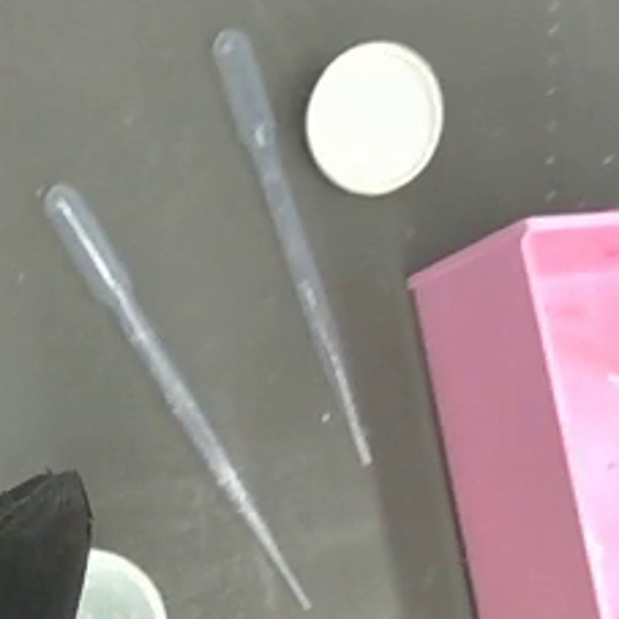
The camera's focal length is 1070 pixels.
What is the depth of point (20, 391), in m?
0.32
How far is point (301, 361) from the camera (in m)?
0.36
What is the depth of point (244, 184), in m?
0.36
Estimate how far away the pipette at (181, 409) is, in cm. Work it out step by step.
Physical span: about 13.4 cm
Edges: (53, 186), (264, 555)
Span in pixels = sqrt((264 - 53)^2 + (555 - 186)^2) = 425 px
Depth = focal length * physical span / span in pixels = 1070 * 13.4 / 425 = 33.7 cm
